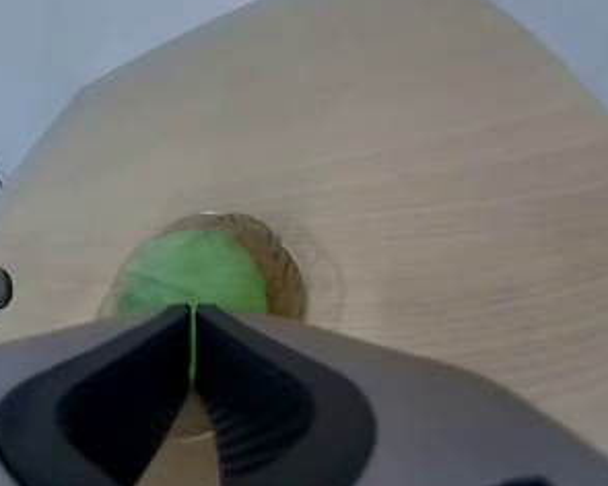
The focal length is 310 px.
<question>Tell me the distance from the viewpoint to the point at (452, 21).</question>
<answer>Roughly 31.4 centimeters.</answer>
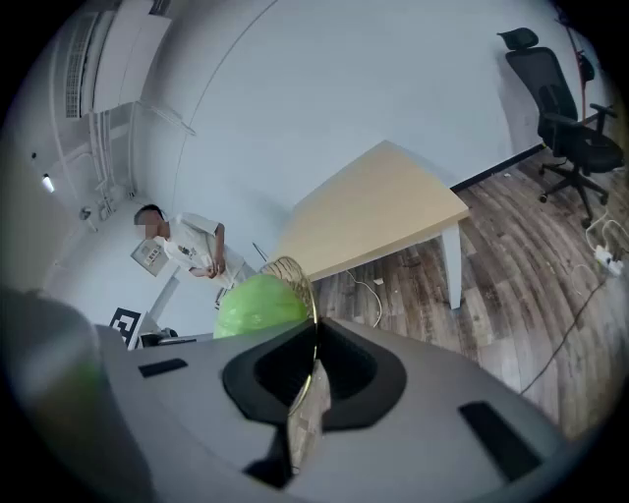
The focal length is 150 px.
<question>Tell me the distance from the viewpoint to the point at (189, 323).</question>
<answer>Roughly 193.7 centimeters.</answer>
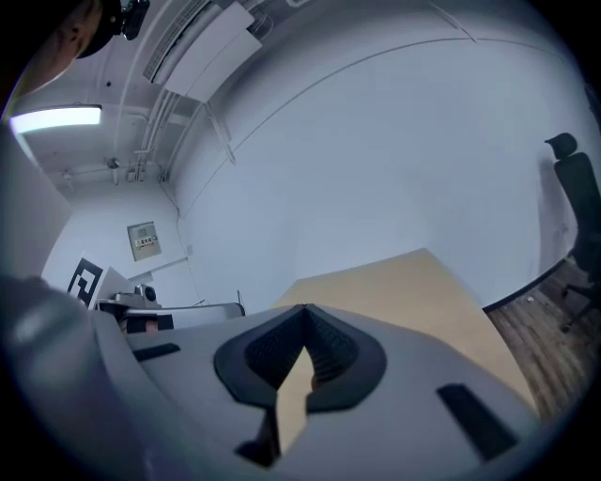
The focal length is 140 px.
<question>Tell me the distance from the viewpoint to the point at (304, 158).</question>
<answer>Roughly 94.5 centimeters.</answer>
